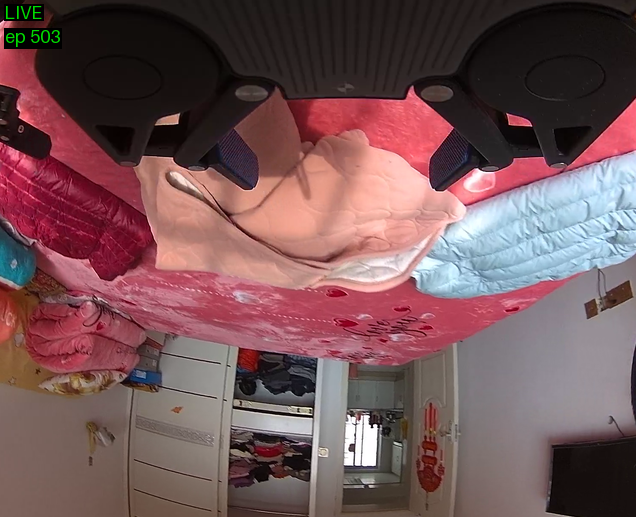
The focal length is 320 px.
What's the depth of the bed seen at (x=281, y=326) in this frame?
About 847 mm.
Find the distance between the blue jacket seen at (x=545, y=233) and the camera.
About 278 mm from the camera.
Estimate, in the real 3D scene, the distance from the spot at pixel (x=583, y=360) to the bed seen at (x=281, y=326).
That's roughly 1448 mm.
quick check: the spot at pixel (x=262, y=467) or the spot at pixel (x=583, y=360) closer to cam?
It looks like the spot at pixel (x=583, y=360) is nearer.
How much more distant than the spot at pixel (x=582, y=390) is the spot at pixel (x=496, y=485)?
That's about 379 mm.
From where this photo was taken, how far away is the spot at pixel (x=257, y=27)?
About 44 mm.
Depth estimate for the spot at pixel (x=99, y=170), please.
The spot at pixel (x=99, y=170) sits about 309 mm away.
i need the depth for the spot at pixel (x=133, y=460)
Depth: 1846 mm.
